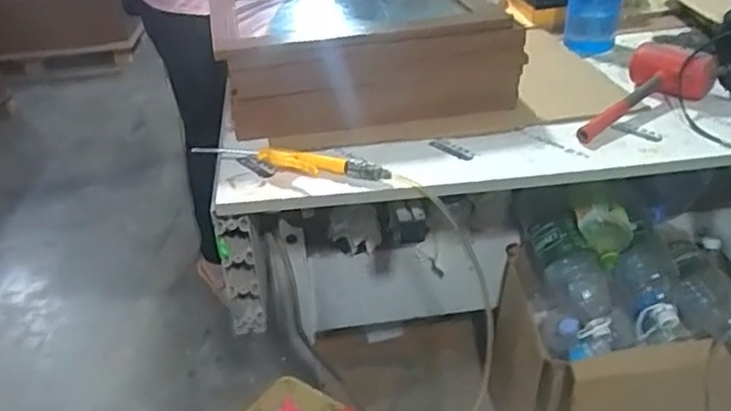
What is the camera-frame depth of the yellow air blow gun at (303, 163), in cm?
94.5
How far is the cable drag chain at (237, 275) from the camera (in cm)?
98.7
